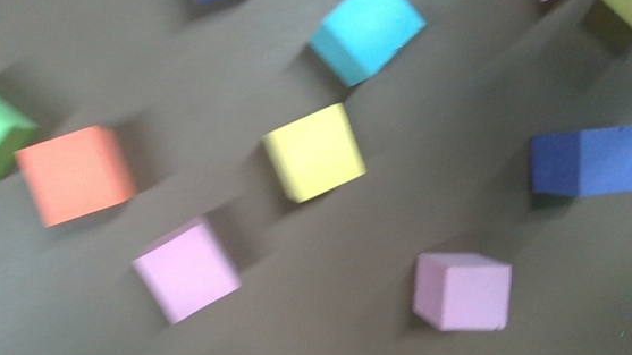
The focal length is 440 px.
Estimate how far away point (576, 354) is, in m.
0.488
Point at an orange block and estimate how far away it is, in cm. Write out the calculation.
Position in the image: (76, 174)
Endpoints: (63, 136), (89, 213)
Size in pixels = sqrt((89 - 63)^2 + (213 - 136)^2) = 81 px
Physical size: about 6.2 cm
Distance = focal length * physical size / size in pixels = 440 * 6.2 / 81 = 33.7 cm
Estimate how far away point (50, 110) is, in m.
0.384
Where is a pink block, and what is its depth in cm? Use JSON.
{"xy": [462, 287], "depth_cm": 39.1}
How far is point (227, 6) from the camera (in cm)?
39.1
